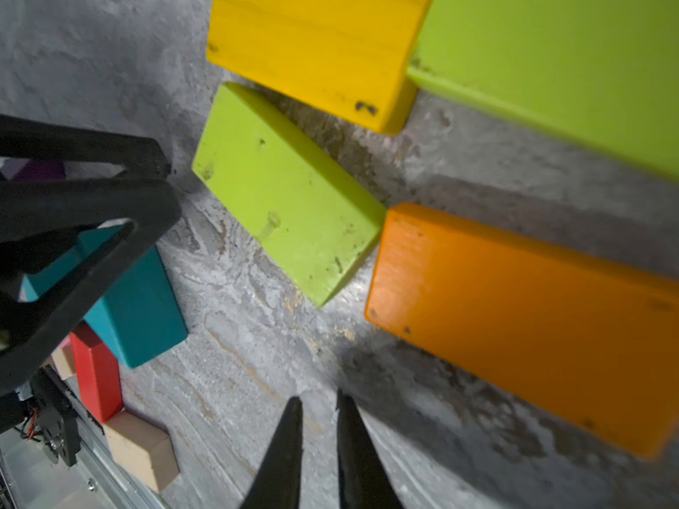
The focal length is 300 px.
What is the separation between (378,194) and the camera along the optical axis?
0.083 m

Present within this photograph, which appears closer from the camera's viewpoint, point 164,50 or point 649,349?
point 649,349

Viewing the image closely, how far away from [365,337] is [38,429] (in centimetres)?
43.4

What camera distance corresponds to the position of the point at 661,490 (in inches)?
2.79

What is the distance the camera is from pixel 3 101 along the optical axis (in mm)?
183

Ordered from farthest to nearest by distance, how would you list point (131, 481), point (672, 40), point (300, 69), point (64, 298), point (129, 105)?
point (131, 481) > point (129, 105) > point (64, 298) > point (300, 69) > point (672, 40)

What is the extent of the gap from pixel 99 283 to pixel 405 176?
0.105 meters

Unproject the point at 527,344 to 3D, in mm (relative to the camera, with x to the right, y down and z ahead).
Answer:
(38, 17, 64)

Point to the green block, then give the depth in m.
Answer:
[283,192], 0.079 m

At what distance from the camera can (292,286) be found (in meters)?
0.105

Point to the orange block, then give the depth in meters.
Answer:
[554, 325], 0.061 meters

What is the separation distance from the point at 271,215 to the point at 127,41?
104 millimetres

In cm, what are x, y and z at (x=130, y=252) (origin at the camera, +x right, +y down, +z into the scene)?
(-7.3, -0.1, 9.9)

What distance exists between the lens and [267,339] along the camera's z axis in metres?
0.117

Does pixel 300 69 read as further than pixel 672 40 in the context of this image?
Yes

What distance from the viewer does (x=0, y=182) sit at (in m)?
0.069

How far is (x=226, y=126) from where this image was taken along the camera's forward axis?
8.3 centimetres

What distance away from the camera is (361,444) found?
0.074 meters

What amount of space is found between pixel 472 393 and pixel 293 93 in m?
0.088
